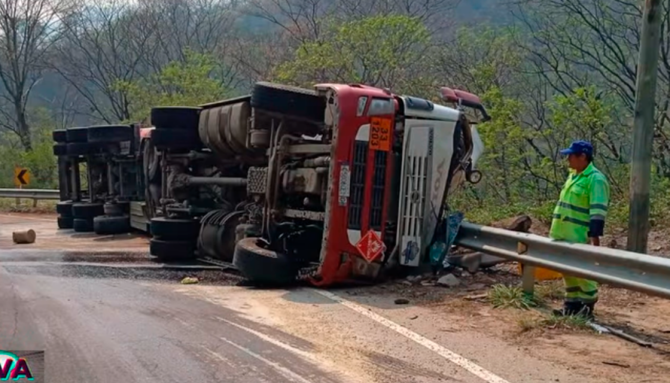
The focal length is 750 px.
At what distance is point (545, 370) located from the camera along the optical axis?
479 centimetres

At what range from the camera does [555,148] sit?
15562mm

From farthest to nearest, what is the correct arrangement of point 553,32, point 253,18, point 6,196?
point 253,18 → point 6,196 → point 553,32

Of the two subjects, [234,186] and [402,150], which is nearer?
[402,150]

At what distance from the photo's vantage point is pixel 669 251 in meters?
8.30

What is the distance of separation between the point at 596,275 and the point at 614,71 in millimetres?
10919

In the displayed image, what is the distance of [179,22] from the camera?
39.8 metres

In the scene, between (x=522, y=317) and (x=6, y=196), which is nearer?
(x=522, y=317)

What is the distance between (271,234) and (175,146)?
3.62 metres

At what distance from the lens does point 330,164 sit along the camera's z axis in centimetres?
758

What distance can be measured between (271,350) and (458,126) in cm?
400

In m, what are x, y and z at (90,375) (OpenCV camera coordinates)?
(-1.51, 1.13, 4.64)

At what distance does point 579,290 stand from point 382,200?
7.63 feet

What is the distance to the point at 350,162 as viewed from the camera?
759cm

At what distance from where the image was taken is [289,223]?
8398mm

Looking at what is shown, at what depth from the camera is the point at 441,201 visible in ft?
26.6

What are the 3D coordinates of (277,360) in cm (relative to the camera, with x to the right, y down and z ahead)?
(-38, 111, 495)

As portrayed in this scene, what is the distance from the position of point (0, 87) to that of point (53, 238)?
144 feet

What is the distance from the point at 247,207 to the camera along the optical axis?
9742 mm

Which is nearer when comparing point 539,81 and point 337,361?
point 337,361

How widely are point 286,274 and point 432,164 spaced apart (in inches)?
75.9

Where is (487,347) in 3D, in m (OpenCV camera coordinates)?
(1.08, 1.10, 5.33)

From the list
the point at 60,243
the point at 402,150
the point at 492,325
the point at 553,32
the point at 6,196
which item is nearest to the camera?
the point at 492,325
